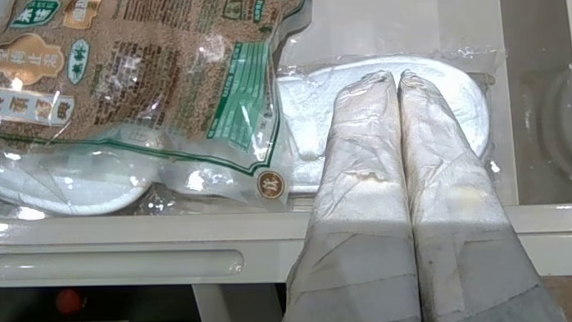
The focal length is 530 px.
At what distance from the camera does the packet at pixel (126, 46) appear? Reply in plain English. The packet at pixel (126, 46) has a depth from the camera of 44.6 cm.
What distance separates the spot at pixel (141, 175) from the camera? Reply in plain English. By my estimate, the spot at pixel (141, 175) is 42.9 cm from the camera.
How far into the scene is the spot at pixel (311, 87), counting from the camera? Reply in plain English. Looking through the camera, the spot at pixel (311, 87) is about 44.0 cm away.
how far away is the spot at pixel (109, 298) from the camera in this shot
Reply in plain English. The depth at the spot at pixel (109, 298) is 61.2 cm.
am i right that the spot at pixel (286, 114) is further from camera than the spot at pixel (544, 258)
Yes or no? yes
